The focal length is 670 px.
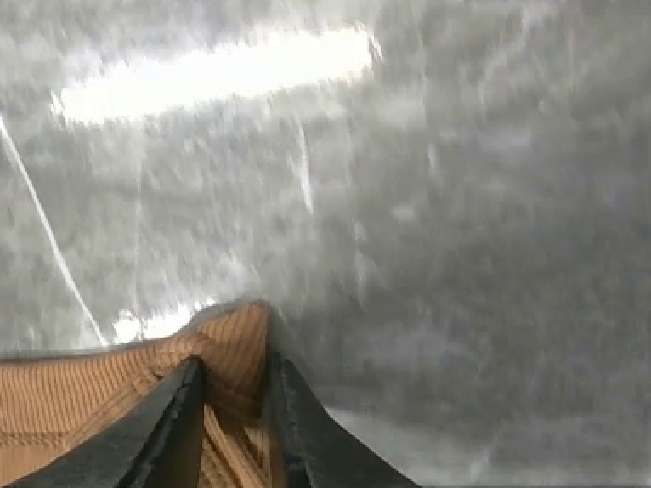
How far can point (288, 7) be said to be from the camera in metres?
0.125

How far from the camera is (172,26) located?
0.131 metres

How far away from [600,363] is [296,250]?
0.063 metres

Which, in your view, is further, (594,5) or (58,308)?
(58,308)

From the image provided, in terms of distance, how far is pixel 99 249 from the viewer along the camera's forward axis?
15.0 centimetres

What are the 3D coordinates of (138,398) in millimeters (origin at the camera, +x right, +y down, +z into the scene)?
(-46, 38, 158)

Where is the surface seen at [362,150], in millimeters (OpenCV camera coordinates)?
(7, -18, 129)

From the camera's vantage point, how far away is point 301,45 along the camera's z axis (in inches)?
4.97

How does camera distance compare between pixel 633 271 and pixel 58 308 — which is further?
pixel 58 308

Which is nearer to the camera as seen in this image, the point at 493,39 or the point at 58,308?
the point at 493,39

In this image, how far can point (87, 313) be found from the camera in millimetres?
157

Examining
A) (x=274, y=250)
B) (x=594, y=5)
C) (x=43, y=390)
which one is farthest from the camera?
(x=43, y=390)

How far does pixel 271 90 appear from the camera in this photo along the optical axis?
0.427 feet

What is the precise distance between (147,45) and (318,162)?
4.2cm

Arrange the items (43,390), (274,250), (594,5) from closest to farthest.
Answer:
(594,5)
(274,250)
(43,390)

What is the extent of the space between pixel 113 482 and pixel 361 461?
1.26 inches

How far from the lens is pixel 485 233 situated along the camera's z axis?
12.9 centimetres

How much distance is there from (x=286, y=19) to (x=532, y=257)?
63 millimetres

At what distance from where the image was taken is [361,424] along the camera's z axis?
14.8 cm

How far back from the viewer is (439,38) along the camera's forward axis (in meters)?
0.121

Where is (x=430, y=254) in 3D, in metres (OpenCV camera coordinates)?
(0.020, 0.002, 0.132)

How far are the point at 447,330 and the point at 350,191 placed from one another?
0.034 meters

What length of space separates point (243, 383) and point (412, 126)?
66 millimetres
